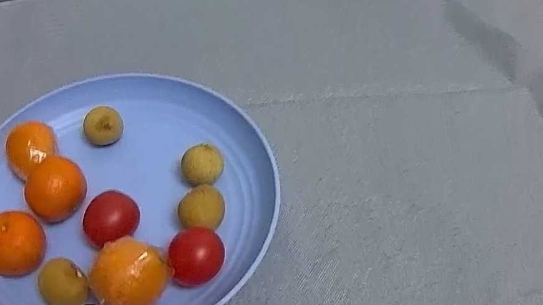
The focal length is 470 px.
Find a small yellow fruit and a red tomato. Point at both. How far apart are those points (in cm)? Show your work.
Small yellow fruit: at (202, 207), depth: about 25.3 cm
Red tomato: at (195, 255), depth: about 23.0 cm
Difference across the image: about 2.4 cm
Depth difference = 25.3 - 23.0 = 2.3 cm
Total distance = sqrt(difference across the image^2 + depth difference^2) = sqrt(2.4^2 + 2.3^2) = 3.3 cm
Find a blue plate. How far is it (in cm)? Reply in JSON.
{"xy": [168, 114], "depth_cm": 31.2}
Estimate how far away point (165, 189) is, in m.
0.28
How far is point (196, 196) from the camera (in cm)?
25.6
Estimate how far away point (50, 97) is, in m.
0.30
